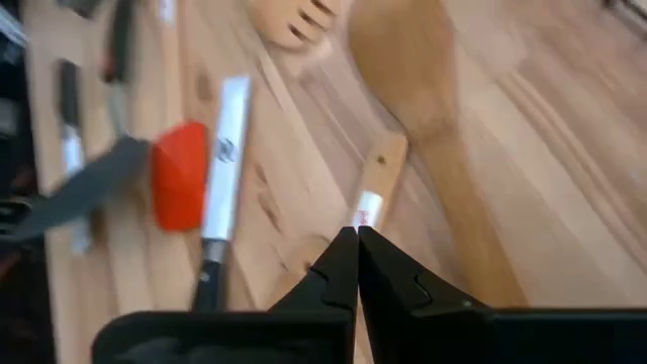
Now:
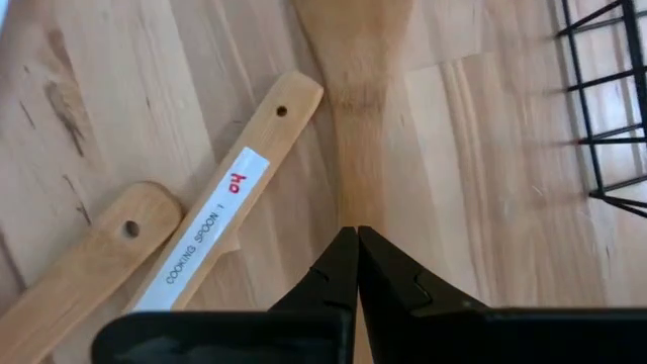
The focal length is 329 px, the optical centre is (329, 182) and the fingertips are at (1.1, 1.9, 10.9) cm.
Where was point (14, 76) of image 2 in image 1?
[245, 196]
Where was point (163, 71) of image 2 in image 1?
[310, 166]
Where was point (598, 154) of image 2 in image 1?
out of view
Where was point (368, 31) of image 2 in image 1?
[425, 85]
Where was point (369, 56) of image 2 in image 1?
[430, 101]
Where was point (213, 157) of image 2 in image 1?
[347, 206]
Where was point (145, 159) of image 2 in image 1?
[310, 222]
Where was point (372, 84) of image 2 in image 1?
[438, 118]
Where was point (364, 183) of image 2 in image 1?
[458, 193]
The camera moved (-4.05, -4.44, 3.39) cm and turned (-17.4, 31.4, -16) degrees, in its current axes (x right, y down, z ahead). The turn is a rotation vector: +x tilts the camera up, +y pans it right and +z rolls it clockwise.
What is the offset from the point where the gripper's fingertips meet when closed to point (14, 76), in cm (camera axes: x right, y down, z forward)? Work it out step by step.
In image 1: (245, 196)
Lens distortion: small
With the camera's turn undone = (245, 196) rotated by (17.4, -31.4, 16) degrees = (-4, 8)
Parallax in y = 8 - 76 = -68 px
Pixels from centre = 8 - 182 = -174 px
Depth = (focal length · move down - pixels from centre · move ahead) / parallax = (329 · (-4.44) - (-174) · 3.39) / (-68) = (-1460.76 - (-589.86)) / (-68) = -870.9 / (-68) = 12.8 cm
Right of the camera ≈ -12.4 cm
Down from the camera ≈ -4.2 cm
Offset = (right, down, depth) - fingertips = (-12.4, -4.2, 12.8) - (1.1, 1.9, 10.9) = (-13.5, -6.1, 1.9) cm
If I closed now, would that point be between the fingertips? no
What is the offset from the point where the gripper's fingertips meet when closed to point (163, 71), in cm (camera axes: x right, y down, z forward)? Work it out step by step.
In image 1: (310, 166)
Lens distortion: small
With the camera's turn undone = (310, 166) rotated by (17.4, -31.4, 16) degrees = (117, 7)
Parallax in y = 7 - 71 = -64 px
Pixels from centre = 7 - 182 = -175 px
Depth = (focal length · move down - pixels from centre · move ahead) / parallax = (329 · (-4.44) - (-175) · 3.39) / (-64) = (-1460.76 - (-593.25)) / (-64) = -867.51 / (-64) = 13.6 cm
Right of the camera = (x - centre x) · depth / focal length = (163 - 329) · 13.6 / 329 = -6.9 cm
Down from the camera = (y - centre y) · depth / focal length = (71 - 182) · 13.6 / 329 = -4.6 cm
Offset = (right, down, depth) - fingertips = (-6.9, -4.6, 13.6) - (1.1, 1.9, 10.9) = (-8.0, -6.5, 2.7) cm
If I closed now, would that point be between the fingertips? no
